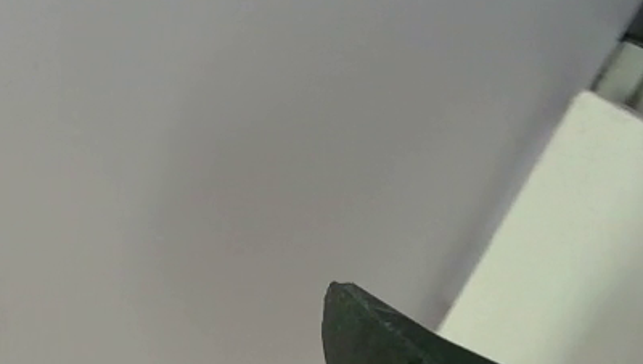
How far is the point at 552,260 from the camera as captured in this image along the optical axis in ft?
1.16

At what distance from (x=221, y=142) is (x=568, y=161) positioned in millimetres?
165

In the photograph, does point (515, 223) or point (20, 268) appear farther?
point (515, 223)

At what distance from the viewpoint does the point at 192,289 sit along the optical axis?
14.82 inches

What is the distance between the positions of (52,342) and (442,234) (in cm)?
22.3

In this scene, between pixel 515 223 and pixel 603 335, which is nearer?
pixel 603 335

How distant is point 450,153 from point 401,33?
7.1cm

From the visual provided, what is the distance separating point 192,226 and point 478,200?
5.98 inches

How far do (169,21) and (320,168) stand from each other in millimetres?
107

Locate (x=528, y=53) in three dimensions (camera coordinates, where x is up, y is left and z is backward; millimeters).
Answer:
(61, -96, -365)

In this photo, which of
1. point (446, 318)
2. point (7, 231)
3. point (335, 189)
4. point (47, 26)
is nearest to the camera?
point (47, 26)

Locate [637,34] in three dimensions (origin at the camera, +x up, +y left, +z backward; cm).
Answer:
(7.0, -14.7, -37.3)

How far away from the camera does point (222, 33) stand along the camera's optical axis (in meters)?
0.32

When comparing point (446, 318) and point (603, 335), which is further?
point (446, 318)

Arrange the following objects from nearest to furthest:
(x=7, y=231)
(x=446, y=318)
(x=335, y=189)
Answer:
1. (x=7, y=231)
2. (x=335, y=189)
3. (x=446, y=318)

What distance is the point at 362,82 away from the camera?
351 mm

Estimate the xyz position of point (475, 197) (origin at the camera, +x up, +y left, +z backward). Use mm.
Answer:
(-8, -78, -393)

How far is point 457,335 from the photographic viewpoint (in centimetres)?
40.0

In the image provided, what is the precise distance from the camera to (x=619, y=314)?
0.31 m

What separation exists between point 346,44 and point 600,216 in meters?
0.13

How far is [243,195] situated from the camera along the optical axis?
0.36 m

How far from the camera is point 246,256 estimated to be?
376 millimetres

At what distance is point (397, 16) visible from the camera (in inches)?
13.41
